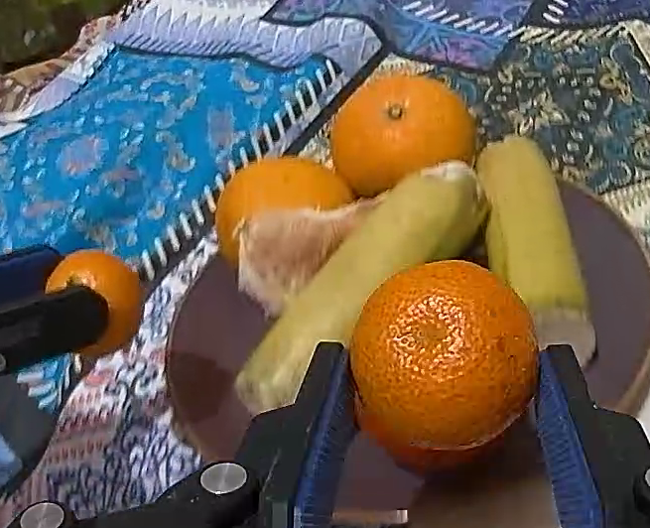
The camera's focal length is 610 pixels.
**I need to know if the surface at (525,154) is closer than 54 centimeters to the camera. Write 1 for yes and 0 for no.**
1

**Give the depth of the surface at (145,435) relative to the camera. [centimeters]**
25.3 centimeters.

**Is the separation between the surface at (109,118) and the camera under 86 centimeters? Write 1 for yes and 0 for no.**
1

**which is deeper the dark round plate at (616,253) or the surface at (31,311)**
The dark round plate at (616,253).

**Tell me which of the surface at (571,153) and the surface at (291,466) sits nearer to the lens.**
The surface at (291,466).

**distance camera the surface at (168,249)
[centimeters]**
31.4 centimeters.

